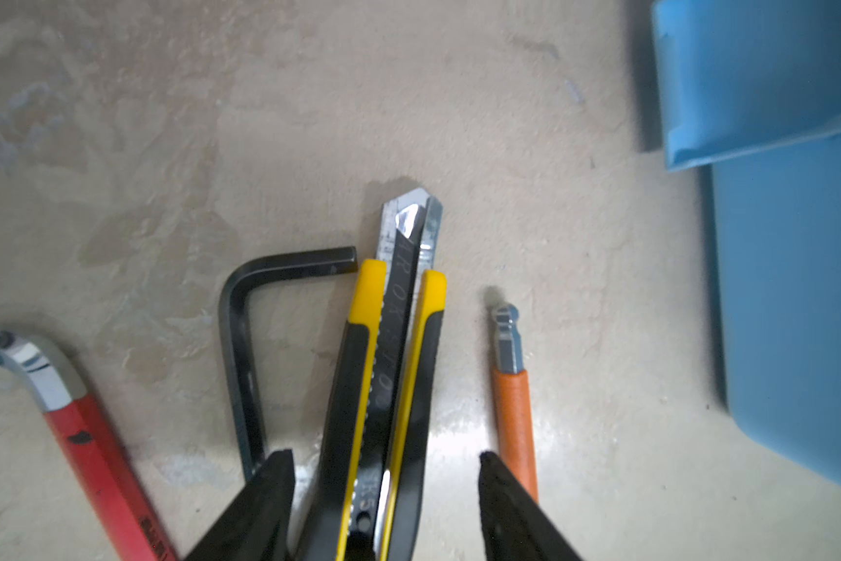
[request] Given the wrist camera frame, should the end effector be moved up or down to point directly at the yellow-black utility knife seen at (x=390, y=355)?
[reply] Up in the wrist-cam view.
